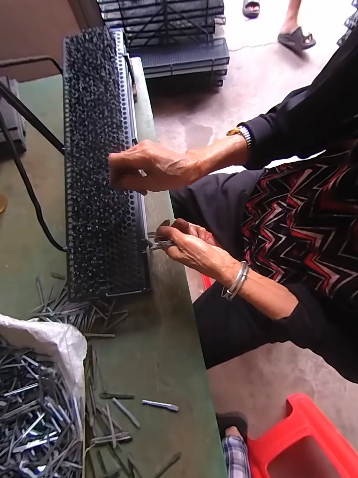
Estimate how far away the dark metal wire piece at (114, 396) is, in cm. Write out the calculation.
Opposite edges: (99, 395), (134, 396)
Real size ≈ 6.7 cm
Size in pixels = √((134 − 99)² + (396 − 395)²) = 35 px
Focal length ≈ 200 px
Distance = focal length × real size ÷ size in pixels = 200 × 6.7 ÷ 35 = 38.3 cm
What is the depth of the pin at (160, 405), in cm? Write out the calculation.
Opposite edges: (141, 400), (178, 409)
Real size ≈ 7.2 cm
Size in pixels = √((178 − 141)² + (409 − 400)²) = 38 px
Distance = focal length × real size ÷ size in pixels = 200 × 7.2 ÷ 38 = 37.9 cm
